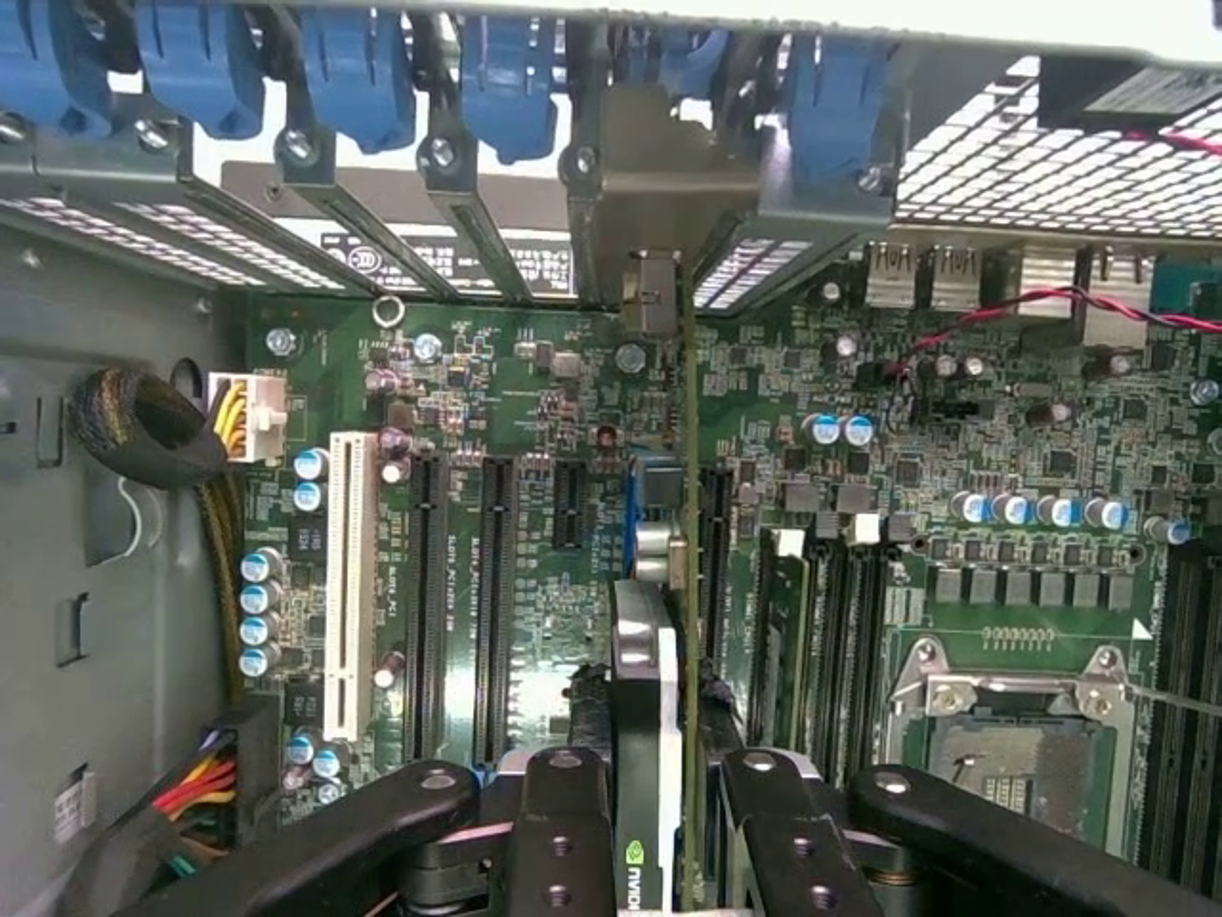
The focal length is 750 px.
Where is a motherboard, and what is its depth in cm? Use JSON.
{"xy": [936, 539], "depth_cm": 22.2}
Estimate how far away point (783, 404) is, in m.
0.219
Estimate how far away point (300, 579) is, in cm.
21.7
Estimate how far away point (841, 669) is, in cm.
22.3
